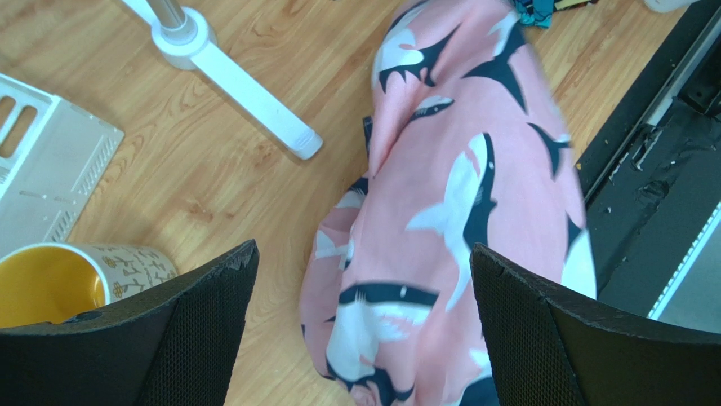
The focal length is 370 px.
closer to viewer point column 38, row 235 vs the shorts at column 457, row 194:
The shorts at column 457, row 194.
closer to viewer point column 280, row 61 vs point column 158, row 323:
Point column 158, row 323.
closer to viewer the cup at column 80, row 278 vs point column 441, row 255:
Point column 441, row 255.
